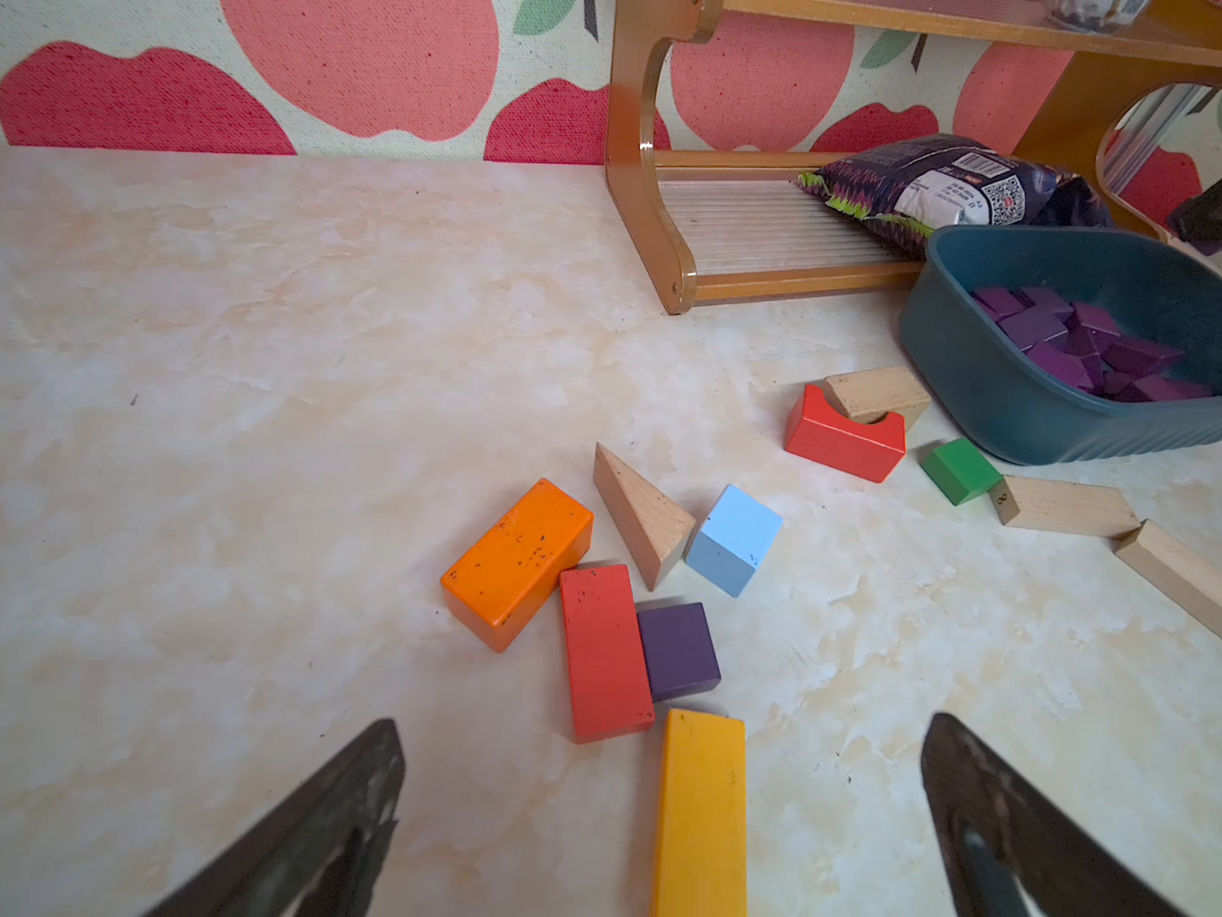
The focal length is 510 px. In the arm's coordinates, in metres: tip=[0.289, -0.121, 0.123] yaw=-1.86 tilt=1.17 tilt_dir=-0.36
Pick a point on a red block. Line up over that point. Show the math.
Red block: at (612, 701)
Where the gripper would land: (606, 817)
Offset right in the picture ≈ -0.001 m
Offset up in the picture ≈ 0.032 m
Picture right, in the arm's axes = (cos(yaw), sin(yaw)) = (cos(-1.86), sin(-1.86)) = (-0.285, -0.958)
Picture up, in the arm's axes = (-sin(yaw), cos(yaw)) = (0.958, -0.285)
Move = offset right · picture right + offset up · picture up = -0.001 · (-0.285, -0.958) + 0.032 · (0.958, -0.285) = (0.031, -0.008) m
Goal = tip + move = (0.289, -0.121) + (0.031, -0.008) = (0.320, -0.129) m
Distance to move = √(0.031² + (-0.008)²) = 0.032 m
Already lined up (within 0.02 m)? 0.032 ≥ 0.02, so no
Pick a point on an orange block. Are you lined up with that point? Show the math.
Orange block: at (499, 584)
Where the gripper would land: (606, 817)
Offset right in the picture ≈ -0.047 m
Offset up in the picture ≈ 0.065 m
Picture right, in the arm's axes = (cos(yaw), sin(yaw)) = (cos(-1.86), sin(-1.86)) = (-0.285, -0.958)
Picture up, in the arm's axes = (-sin(yaw), cos(yaw)) = (0.958, -0.285)
Move = offset right · picture right + offset up · picture up = -0.047 · (-0.285, -0.958) + 0.065 · (0.958, -0.285) = (0.076, 0.027) m
Goal = tip + move = (0.289, -0.121) + (0.076, 0.027) = (0.365, -0.094) m
Distance to move = √(0.076² + 0.027²) = 0.081 m
Lined up (within 0.02 m)? 0.081 ≥ 0.02, so no
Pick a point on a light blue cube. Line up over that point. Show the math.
Light blue cube: at (734, 536)
Where the gripper would land: (606, 817)
Offset right in the picture ≈ 0.048 m
Offset up in the picture ≈ 0.092 m
Picture right, in the arm's axes = (cos(yaw), sin(yaw)) = (cos(-1.86), sin(-1.86)) = (-0.285, -0.958)
Picture up, in the arm's axes = (-sin(yaw), cos(yaw)) = (0.958, -0.285)
Move = offset right · picture right + offset up · picture up = 0.048 · (-0.285, -0.958) + 0.092 · (0.958, -0.285) = (0.074, -0.072) m
Goal = tip + move = (0.289, -0.121) + (0.074, -0.072) = (0.363, -0.193) m
Distance to move = √(0.074² + (-0.072)²) = 0.103 m
Already lined up (within 0.02 m)? 0.103 ≥ 0.02, so no
